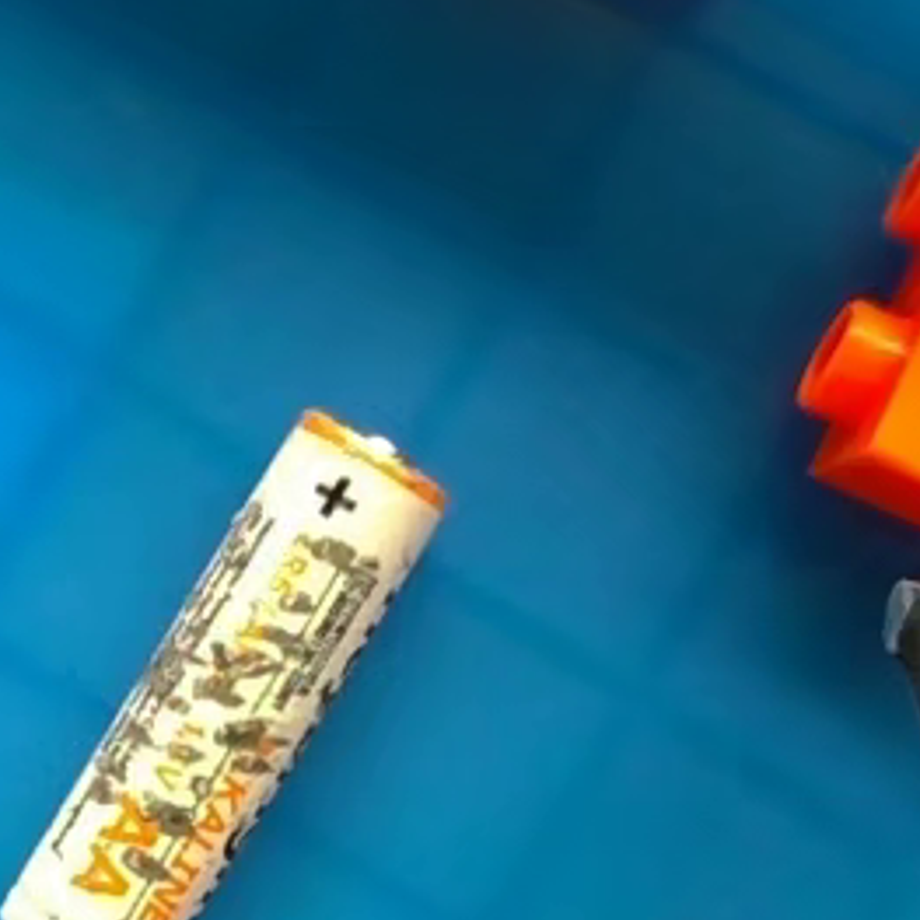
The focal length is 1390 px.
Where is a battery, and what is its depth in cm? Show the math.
Position in the image: (316, 554)
Opposite edges: (148, 667), (295, 756)
Size in pixels = √((295 - 148)² + (756 - 667)²) = 172 px
True size ≈ 1.5 cm
Distance = focal length · true size / size in pixels = 1390 · 1.5 / 172 = 12.1 cm
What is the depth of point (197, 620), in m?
0.118
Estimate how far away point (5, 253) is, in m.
0.134
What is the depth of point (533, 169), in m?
0.131
